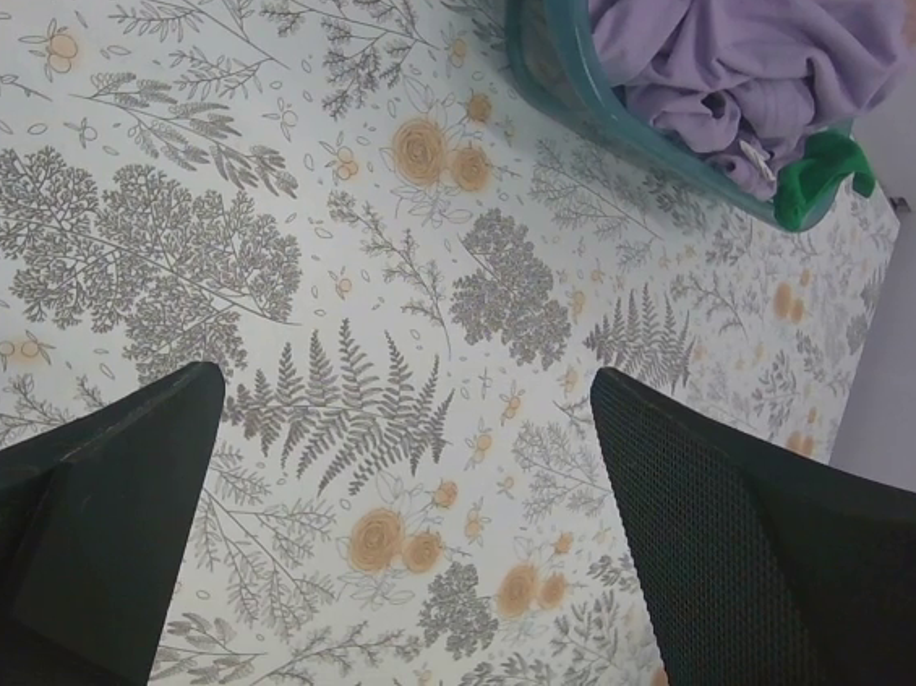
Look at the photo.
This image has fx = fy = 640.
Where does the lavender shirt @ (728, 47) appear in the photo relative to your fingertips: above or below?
In the photo, the lavender shirt @ (728, 47) is above the fingertips.

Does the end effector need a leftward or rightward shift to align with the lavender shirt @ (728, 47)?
The answer is right.

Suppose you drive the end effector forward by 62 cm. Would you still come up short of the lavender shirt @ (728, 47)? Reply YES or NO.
NO

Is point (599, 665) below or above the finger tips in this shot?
Point (599, 665) appears below the finger tips in the shot.

